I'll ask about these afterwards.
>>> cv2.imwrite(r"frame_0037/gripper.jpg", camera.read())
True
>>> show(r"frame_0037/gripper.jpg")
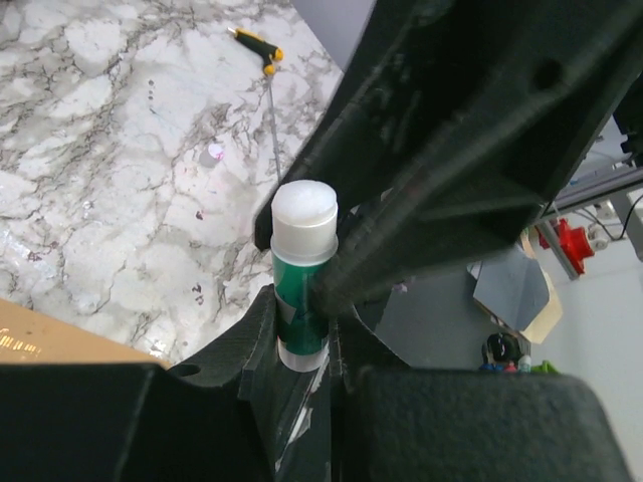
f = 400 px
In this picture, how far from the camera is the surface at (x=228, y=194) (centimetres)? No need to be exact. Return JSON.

{"result_cm": 45}

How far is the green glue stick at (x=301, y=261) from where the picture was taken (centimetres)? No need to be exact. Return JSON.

{"result_cm": 11}

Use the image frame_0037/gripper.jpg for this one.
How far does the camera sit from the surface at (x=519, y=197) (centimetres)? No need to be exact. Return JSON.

{"result_cm": 12}

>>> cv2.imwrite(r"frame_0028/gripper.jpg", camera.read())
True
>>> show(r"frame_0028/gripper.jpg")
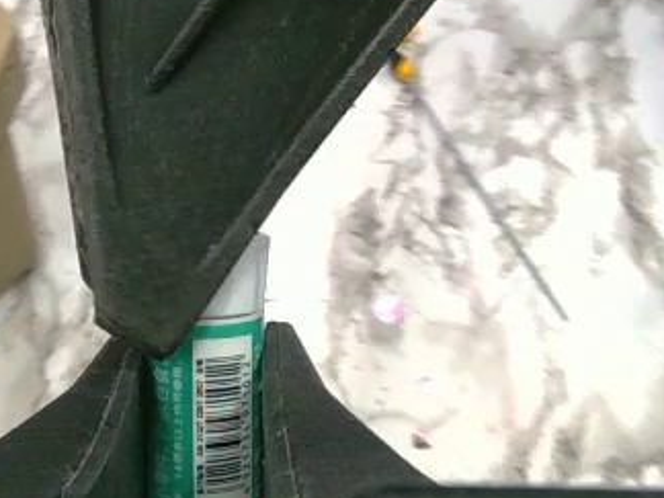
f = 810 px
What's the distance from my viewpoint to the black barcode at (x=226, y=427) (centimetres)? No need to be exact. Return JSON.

{"result_cm": 10}

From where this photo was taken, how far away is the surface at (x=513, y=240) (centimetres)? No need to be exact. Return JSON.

{"result_cm": 52}

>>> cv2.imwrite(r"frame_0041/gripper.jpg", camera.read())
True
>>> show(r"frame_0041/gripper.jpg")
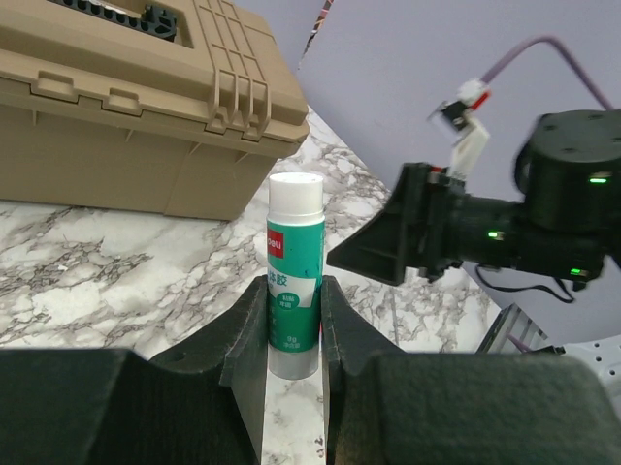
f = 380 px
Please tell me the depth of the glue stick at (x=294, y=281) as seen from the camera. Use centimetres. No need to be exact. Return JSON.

{"result_cm": 12}

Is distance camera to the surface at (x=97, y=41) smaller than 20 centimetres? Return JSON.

{"result": false}

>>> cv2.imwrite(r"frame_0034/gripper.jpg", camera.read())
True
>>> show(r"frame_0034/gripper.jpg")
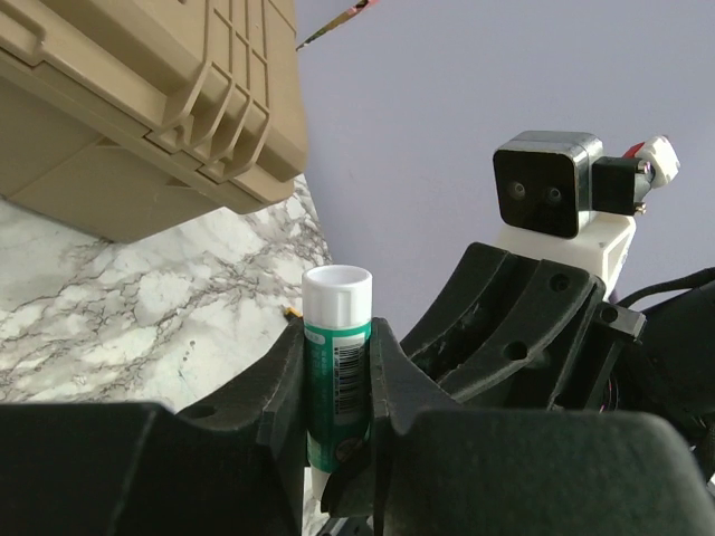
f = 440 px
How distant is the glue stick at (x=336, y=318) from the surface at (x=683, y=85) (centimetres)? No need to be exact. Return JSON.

{"result_cm": 71}

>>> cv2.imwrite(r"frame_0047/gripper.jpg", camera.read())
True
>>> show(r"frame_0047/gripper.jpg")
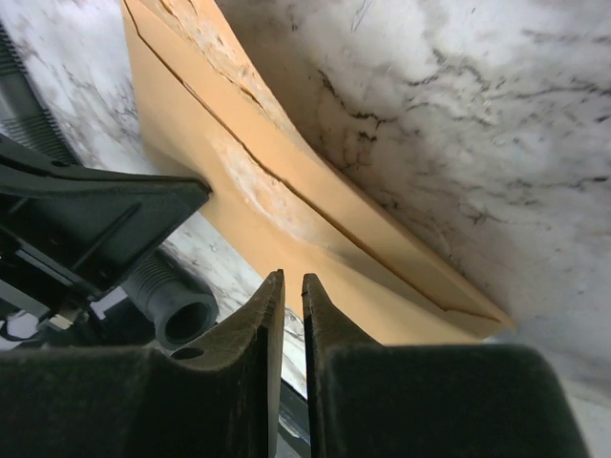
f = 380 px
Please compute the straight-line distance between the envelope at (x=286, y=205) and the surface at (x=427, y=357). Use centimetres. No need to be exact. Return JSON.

{"result_cm": 14}

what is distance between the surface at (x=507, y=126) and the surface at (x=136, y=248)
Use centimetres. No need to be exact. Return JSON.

{"result_cm": 20}

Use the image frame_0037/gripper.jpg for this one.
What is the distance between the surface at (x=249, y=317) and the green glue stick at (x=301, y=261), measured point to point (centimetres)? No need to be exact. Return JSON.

{"result_cm": 2}

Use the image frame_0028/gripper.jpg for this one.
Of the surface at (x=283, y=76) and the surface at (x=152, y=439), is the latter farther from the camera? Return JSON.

{"result": false}

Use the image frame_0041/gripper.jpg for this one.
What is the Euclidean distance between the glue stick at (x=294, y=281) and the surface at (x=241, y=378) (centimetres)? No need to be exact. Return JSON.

{"result_cm": 5}

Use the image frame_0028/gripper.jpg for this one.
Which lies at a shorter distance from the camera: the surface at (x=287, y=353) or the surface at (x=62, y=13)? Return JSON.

{"result": "surface at (x=62, y=13)"}

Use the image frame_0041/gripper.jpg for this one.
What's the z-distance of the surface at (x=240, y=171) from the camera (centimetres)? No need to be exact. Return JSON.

{"result_cm": 46}

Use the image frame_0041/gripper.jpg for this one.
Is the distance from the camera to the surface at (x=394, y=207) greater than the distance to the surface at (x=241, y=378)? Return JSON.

{"result": true}

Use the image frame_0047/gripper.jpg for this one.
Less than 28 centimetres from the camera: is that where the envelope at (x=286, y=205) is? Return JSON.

{"result": true}

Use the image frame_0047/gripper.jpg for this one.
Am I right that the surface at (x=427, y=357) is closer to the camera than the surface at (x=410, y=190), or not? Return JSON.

{"result": true}

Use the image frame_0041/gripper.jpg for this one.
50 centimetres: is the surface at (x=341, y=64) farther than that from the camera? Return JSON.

{"result": true}

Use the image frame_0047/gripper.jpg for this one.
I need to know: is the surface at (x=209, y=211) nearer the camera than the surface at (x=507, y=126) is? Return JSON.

{"result": false}

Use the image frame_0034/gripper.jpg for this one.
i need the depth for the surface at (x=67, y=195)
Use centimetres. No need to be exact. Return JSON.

{"result_cm": 33}

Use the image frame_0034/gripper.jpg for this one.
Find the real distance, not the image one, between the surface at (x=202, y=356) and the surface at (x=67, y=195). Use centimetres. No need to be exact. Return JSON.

{"result_cm": 21}

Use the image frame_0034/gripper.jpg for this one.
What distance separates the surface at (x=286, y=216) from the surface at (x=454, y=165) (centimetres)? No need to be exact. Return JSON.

{"result_cm": 29}

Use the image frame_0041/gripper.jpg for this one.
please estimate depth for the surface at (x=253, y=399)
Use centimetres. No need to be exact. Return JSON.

{"result_cm": 9}

